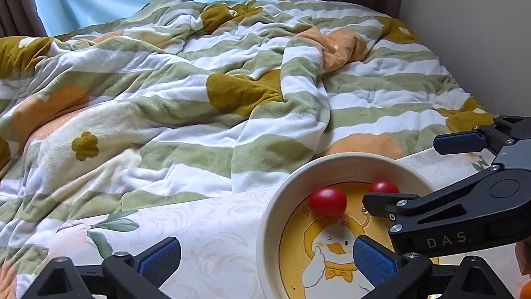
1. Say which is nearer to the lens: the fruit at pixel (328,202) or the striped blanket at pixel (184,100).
The fruit, by the look of it.
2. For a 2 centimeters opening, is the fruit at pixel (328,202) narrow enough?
no
